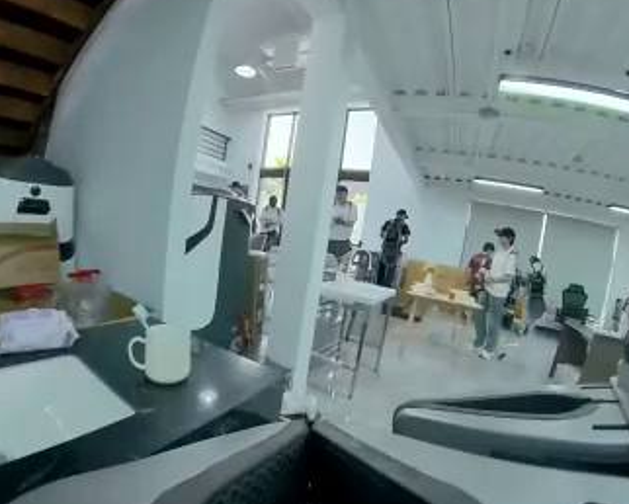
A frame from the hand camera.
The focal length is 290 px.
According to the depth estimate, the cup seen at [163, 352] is 0.48 meters from the camera.
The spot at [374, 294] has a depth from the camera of 2.42 meters.
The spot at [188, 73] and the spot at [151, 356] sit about 1.15 meters from each other.
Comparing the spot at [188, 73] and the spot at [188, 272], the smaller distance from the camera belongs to the spot at [188, 73].
